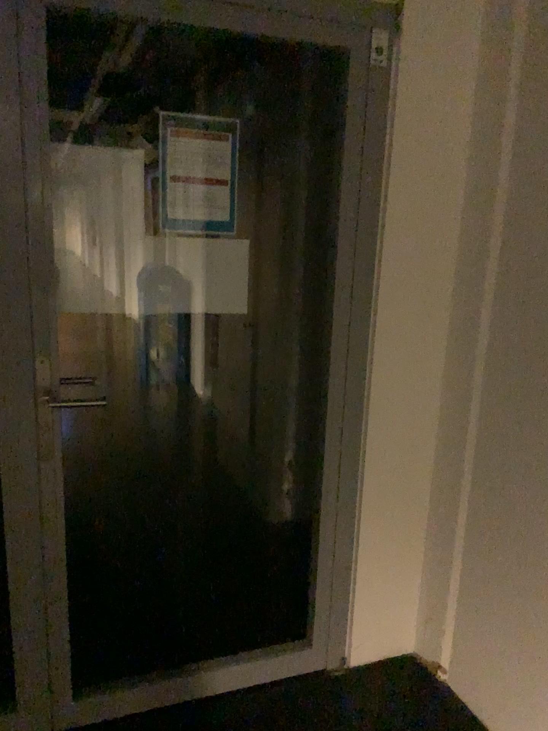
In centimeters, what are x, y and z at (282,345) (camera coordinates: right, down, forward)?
(5, -6, 295)

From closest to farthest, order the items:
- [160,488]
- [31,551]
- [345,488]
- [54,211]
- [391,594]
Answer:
1. [54,211]
2. [31,551]
3. [345,488]
4. [391,594]
5. [160,488]

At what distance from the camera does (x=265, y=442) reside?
3207 millimetres

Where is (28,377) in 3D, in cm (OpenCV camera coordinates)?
(-62, 5, 156)

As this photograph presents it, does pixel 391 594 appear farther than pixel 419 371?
Yes

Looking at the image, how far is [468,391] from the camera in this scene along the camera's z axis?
1885 mm

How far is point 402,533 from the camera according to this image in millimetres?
2072

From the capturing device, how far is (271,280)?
2.89m

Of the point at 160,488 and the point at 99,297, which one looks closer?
the point at 99,297

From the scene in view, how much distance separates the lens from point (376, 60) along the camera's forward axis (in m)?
1.69

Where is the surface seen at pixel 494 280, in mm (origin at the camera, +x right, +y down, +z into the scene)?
(645, -227, 1779)

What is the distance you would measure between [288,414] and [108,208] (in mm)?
1621

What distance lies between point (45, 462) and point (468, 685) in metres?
1.49

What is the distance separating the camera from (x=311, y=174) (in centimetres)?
280

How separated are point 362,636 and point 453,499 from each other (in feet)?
1.99

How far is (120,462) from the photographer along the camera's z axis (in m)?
3.80

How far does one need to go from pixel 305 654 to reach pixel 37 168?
5.65ft

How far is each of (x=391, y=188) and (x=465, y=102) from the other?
34 centimetres

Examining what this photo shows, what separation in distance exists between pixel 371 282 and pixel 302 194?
3.59 feet

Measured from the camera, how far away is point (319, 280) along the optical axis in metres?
2.83

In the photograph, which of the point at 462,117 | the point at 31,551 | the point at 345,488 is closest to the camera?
the point at 31,551

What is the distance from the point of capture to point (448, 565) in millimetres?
2006

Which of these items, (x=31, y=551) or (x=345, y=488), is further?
(x=345, y=488)
